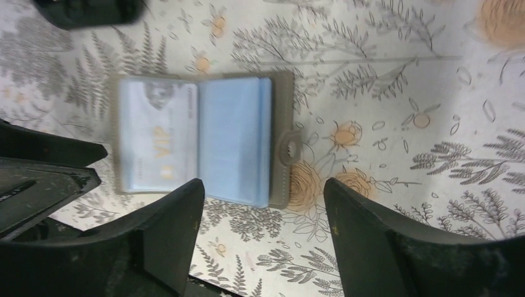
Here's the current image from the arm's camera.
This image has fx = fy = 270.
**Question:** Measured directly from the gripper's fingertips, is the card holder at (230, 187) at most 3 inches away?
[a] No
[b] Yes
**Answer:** [b]

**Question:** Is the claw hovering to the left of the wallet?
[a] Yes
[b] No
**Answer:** [b]

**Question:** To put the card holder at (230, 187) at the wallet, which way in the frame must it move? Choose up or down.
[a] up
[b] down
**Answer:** [a]

